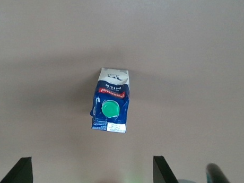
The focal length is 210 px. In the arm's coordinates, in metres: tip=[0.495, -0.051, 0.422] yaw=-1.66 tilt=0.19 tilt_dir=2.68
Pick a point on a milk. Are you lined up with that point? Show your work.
Milk: pixel (111, 101)
Going straight down, the gripper lands at: (111, 63)
Error right in the image ~ 0.007 m
Error up in the image ~ -0.037 m
Image right, in the arm's axes = (cos(yaw), sin(yaw)) = (cos(-1.66), sin(-1.66)) = (-0.089, -0.996)
Image up, in the arm's axes = (-sin(yaw), cos(yaw)) = (0.996, -0.089)
Move = error right * image right + error up * image up = 0.007 * (-0.089, -0.996) + (-0.037) * (0.996, -0.089) = (-0.037, -0.004) m
New position = tip + move = (0.495, -0.051) + (-0.037, -0.004) = (0.458, -0.055) m
Distance to move = sqrt((-0.037)**2 + (-0.004)**2) = 0.037 m
Lined up (within 0.02 m)? 0.037 >= 0.02, so no
